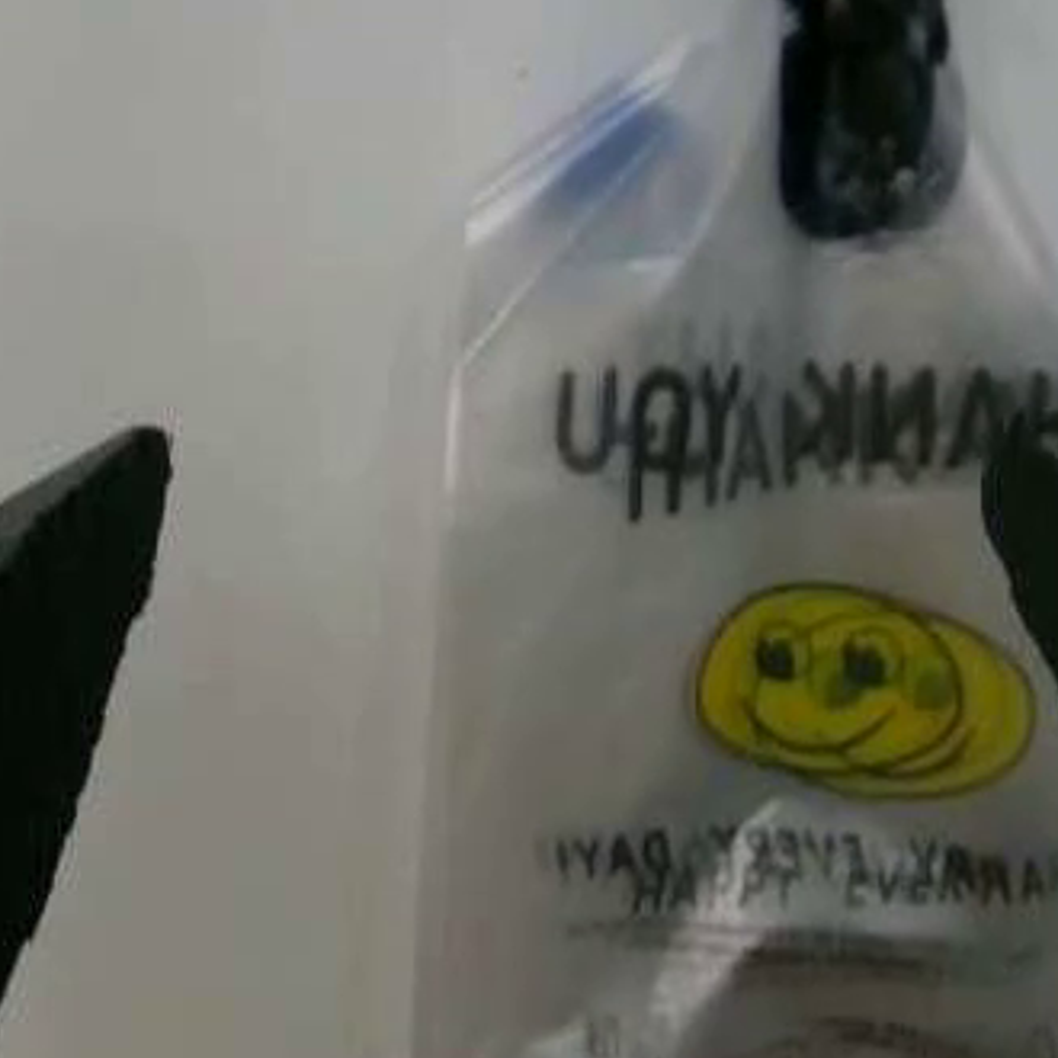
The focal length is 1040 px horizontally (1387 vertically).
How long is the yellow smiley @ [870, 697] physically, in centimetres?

That's around 12.5 cm.

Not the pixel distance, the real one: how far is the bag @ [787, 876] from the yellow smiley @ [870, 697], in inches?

approx 2.6 in

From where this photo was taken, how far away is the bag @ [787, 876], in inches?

The bag @ [787, 876] sits about 16.9 in away.

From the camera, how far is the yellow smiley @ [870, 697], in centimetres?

42.6 cm.

